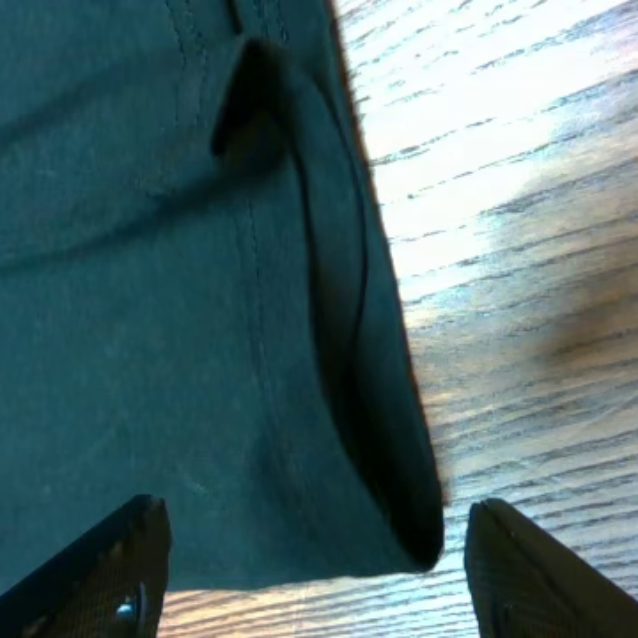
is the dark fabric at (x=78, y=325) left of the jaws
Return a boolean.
True

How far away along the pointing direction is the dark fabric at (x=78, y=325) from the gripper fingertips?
Roughly 7.6 centimetres.

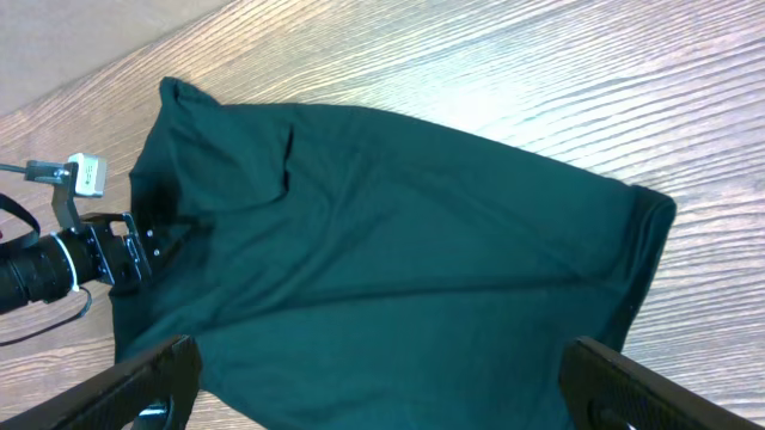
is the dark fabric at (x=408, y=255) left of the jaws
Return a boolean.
False

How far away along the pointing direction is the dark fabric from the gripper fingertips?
Roughly 27.7 centimetres.

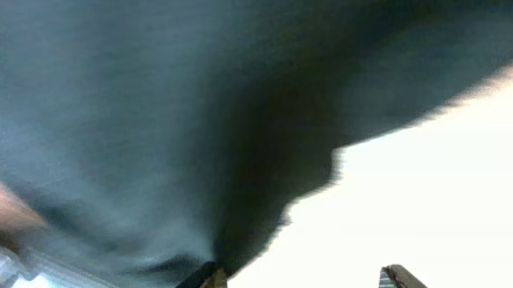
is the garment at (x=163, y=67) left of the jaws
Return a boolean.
True

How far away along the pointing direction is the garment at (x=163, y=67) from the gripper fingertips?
Roughly 7.1 centimetres.

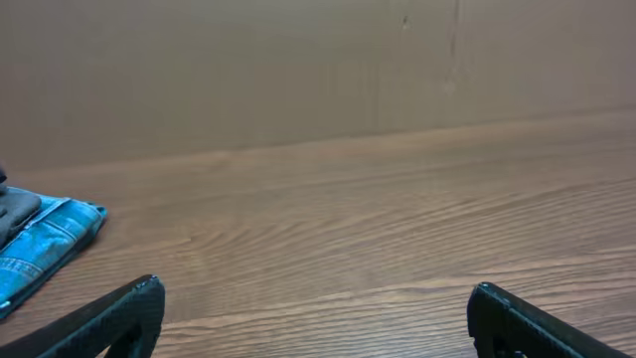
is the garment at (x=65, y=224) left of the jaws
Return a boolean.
True

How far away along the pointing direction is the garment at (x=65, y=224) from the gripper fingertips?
Roughly 21.7 centimetres.

